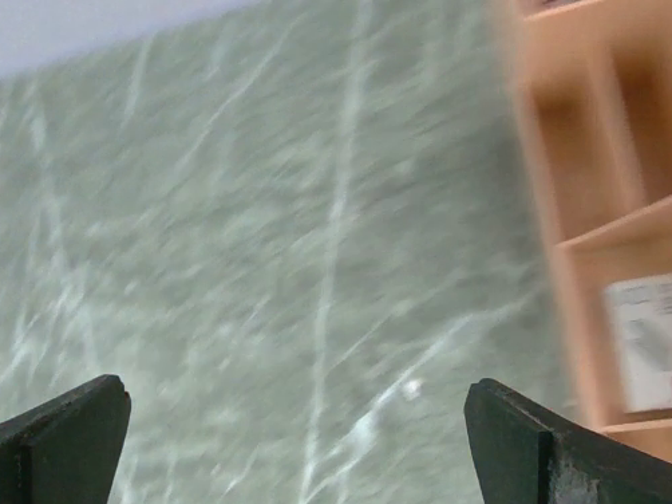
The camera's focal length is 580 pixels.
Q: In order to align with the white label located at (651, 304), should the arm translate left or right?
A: right
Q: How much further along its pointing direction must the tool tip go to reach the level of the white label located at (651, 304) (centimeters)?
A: 7.6 cm
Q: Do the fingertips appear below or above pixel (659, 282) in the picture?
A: below
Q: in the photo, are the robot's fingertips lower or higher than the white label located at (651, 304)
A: lower
